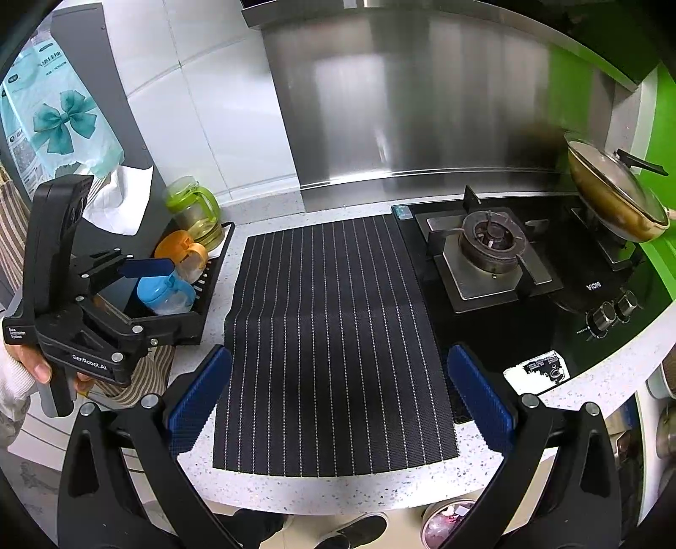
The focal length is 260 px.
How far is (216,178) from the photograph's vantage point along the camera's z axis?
47.3cm

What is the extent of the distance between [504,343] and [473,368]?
270 mm

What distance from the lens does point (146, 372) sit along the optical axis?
0.280 metres

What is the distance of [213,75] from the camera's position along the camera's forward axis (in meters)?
0.313

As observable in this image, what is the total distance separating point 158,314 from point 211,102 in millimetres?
383

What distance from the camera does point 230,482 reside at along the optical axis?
0.223 meters

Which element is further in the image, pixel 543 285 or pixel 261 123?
pixel 261 123

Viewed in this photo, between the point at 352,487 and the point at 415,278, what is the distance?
30.4cm

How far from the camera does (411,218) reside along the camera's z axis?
18.61 inches

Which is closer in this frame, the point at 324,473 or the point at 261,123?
the point at 324,473

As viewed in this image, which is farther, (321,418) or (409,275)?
(409,275)

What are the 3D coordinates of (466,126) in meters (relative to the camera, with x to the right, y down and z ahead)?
(0.256, -0.291, 0.410)

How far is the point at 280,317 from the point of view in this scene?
376 millimetres

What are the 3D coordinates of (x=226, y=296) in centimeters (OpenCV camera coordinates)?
(-19.1, 3.9, 42.1)

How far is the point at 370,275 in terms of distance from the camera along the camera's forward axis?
1.328 ft

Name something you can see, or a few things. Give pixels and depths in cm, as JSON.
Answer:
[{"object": "countertop", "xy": [338, 490], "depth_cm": 21.4}, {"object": "hob", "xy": [527, 304], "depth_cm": 31.4}, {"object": "backsplash", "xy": [422, 105], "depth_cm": 38.4}, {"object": "jug", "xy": [196, 210], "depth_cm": 45.7}, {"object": "black tray", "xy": [205, 298], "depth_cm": 42.3}, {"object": "mat", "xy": [333, 338], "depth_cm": 34.5}]

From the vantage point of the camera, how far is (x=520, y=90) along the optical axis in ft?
1.075

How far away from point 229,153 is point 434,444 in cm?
56.9
